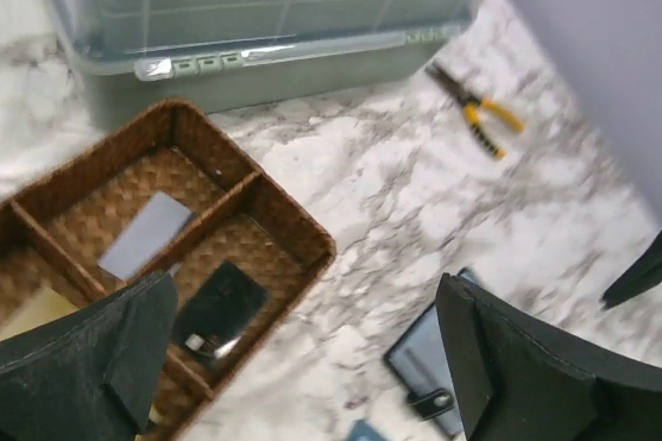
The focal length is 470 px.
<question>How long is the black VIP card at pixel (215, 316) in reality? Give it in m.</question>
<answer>The longest measurement of the black VIP card at pixel (215, 316) is around 0.084 m.</answer>
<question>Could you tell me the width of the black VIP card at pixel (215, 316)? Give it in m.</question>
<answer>Width-wise, the black VIP card at pixel (215, 316) comes in at 0.052 m.</answer>
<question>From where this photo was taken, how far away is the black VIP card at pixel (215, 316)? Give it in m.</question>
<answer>The black VIP card at pixel (215, 316) is at a depth of 0.401 m.</answer>
